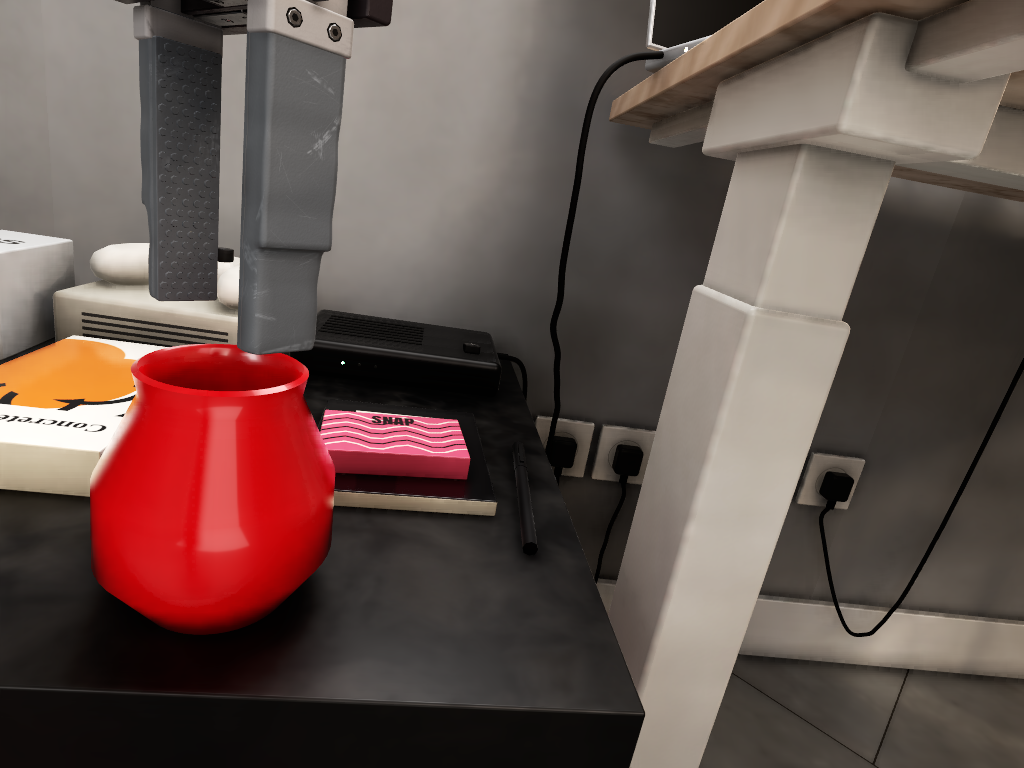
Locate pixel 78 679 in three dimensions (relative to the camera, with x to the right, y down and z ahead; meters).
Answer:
(-0.156, 0.106, 0.213)

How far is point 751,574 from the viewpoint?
37.5 centimetres

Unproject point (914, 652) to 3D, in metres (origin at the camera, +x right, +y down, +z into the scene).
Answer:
(0.674, 0.450, 0.991)

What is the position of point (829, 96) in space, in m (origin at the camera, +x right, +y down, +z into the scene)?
(0.144, -0.131, 0.269)

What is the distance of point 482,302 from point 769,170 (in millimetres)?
473

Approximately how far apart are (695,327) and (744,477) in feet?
0.336

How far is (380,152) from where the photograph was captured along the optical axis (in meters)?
0.703

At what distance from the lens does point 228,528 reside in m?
0.214

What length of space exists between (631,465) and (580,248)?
11.95 inches

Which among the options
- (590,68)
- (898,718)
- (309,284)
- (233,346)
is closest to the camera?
(309,284)

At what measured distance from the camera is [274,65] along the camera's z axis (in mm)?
168

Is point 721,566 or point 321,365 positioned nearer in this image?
point 721,566

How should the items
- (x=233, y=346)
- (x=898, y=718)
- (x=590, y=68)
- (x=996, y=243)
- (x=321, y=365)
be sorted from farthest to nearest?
1. (x=898, y=718)
2. (x=996, y=243)
3. (x=590, y=68)
4. (x=321, y=365)
5. (x=233, y=346)

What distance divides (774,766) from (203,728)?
80.6cm

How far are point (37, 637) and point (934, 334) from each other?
99.5 cm

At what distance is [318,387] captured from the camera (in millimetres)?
531

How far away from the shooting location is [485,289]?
763mm

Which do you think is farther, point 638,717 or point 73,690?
point 638,717

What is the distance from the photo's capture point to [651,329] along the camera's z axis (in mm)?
796

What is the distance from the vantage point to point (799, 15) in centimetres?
27.2

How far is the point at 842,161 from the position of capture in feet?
0.999

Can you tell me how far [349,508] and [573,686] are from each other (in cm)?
16.7

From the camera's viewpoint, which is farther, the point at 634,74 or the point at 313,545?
the point at 634,74
